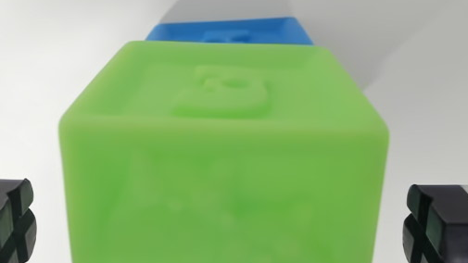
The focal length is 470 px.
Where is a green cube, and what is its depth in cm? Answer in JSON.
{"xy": [225, 164], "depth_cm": 8.1}
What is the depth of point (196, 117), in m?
0.083
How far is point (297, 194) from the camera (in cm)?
8.3
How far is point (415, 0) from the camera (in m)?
0.175
